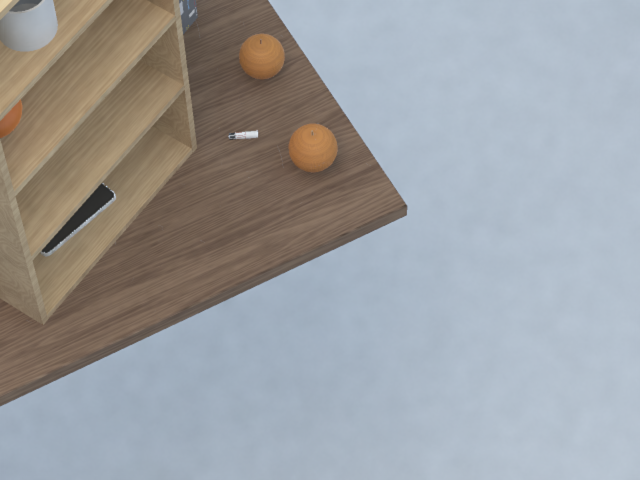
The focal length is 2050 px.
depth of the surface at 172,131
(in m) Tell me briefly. 3.09 m, roughly.
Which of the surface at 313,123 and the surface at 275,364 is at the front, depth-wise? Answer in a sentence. The surface at 313,123 is closer.
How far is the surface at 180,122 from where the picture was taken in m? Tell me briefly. About 3.05 m from the camera.
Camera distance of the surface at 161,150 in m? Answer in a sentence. The camera is 3.09 m from the surface at 161,150.
